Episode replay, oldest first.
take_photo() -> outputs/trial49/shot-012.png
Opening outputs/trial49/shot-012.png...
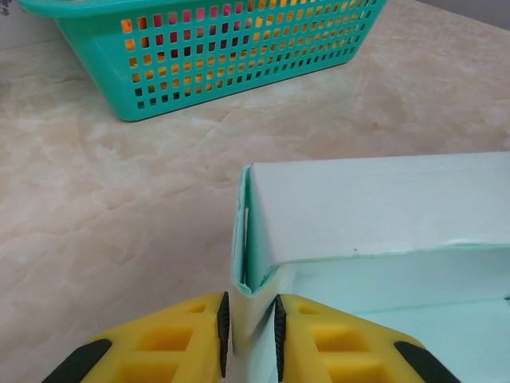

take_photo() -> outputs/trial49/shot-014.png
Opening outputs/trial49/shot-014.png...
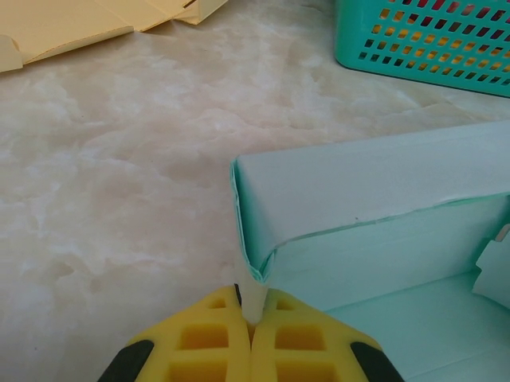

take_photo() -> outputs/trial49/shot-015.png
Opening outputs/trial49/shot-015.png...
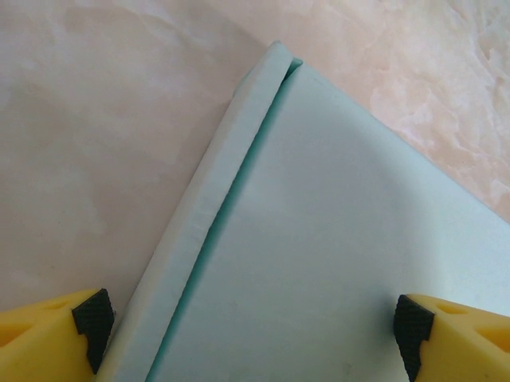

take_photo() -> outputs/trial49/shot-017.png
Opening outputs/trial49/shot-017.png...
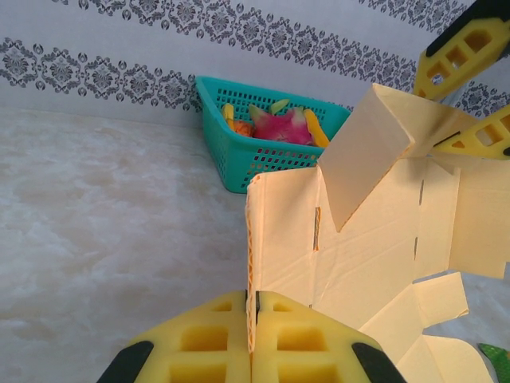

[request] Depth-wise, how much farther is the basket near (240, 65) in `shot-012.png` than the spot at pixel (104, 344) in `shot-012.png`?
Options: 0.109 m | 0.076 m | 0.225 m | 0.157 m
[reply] 0.225 m
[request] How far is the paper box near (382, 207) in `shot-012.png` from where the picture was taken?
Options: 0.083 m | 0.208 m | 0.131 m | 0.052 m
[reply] 0.083 m
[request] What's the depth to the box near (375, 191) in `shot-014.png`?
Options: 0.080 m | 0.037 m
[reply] 0.080 m
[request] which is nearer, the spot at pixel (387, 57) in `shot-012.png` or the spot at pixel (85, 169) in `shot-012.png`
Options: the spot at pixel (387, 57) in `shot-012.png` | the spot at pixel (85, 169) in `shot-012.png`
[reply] the spot at pixel (85, 169) in `shot-012.png`
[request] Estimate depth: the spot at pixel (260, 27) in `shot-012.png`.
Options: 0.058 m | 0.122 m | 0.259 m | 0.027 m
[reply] 0.259 m
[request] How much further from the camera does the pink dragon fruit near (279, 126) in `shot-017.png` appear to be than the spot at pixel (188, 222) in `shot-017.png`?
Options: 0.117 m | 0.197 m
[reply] 0.117 m
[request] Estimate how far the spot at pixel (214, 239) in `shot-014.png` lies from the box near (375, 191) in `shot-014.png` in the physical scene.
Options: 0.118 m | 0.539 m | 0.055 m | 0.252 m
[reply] 0.118 m
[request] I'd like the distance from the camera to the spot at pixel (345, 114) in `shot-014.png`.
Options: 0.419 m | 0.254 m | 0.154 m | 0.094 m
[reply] 0.254 m
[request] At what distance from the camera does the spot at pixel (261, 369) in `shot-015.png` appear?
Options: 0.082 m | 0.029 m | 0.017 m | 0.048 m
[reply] 0.082 m
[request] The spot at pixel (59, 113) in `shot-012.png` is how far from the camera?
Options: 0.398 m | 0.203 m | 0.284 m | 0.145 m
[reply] 0.284 m
